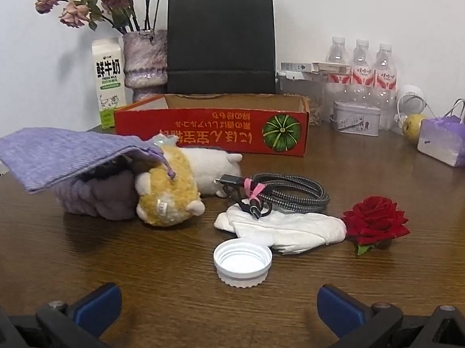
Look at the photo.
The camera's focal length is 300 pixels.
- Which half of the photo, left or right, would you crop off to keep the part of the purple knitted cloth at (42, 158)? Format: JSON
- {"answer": "right"}
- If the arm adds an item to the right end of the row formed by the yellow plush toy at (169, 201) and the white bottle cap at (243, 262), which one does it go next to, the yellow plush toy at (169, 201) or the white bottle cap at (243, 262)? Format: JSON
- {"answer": "the white bottle cap"}
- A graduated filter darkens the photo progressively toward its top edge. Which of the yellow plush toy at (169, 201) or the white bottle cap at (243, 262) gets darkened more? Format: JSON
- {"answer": "the yellow plush toy"}
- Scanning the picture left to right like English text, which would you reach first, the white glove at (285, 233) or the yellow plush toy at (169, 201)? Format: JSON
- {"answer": "the yellow plush toy"}
